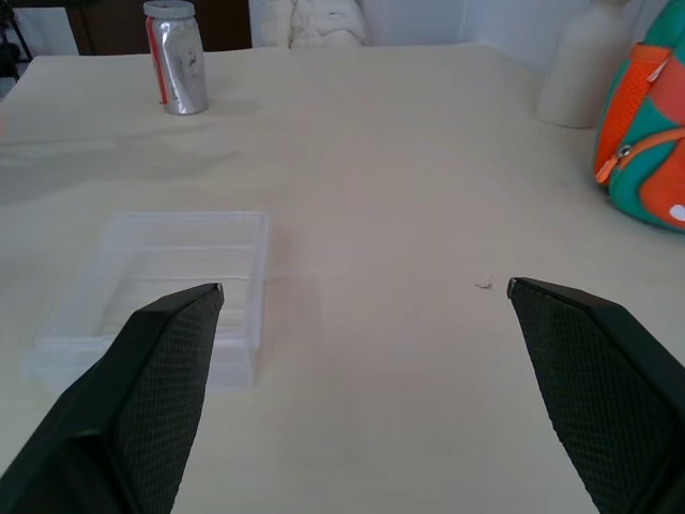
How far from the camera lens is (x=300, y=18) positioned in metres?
1.27

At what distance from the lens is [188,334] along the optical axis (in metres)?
0.08

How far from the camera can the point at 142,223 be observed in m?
0.32

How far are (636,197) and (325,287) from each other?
0.899 ft

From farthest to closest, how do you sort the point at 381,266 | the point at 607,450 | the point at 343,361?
the point at 381,266 → the point at 343,361 → the point at 607,450

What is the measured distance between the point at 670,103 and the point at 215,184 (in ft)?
1.23

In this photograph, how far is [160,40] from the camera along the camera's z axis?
0.43 metres

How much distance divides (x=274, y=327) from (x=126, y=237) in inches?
5.46

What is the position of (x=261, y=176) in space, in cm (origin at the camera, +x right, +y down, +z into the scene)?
(-6.7, -7.2, 38.6)

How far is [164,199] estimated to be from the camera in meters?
0.34

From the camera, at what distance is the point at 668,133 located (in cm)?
32.1

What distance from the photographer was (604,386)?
0.224 feet

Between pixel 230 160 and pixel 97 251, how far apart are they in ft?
0.53

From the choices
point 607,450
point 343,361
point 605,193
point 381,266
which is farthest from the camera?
point 605,193

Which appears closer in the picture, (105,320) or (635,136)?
(105,320)

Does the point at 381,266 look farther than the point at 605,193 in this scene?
No

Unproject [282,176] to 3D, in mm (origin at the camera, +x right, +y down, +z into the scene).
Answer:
(-49, -72, 388)

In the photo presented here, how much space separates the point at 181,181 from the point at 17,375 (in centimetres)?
20.8

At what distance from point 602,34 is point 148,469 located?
0.58 meters

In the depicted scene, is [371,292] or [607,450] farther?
[371,292]

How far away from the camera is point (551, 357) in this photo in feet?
0.28

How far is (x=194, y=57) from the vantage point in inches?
18.02

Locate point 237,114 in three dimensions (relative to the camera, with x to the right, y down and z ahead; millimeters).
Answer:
(-116, -166, 497)
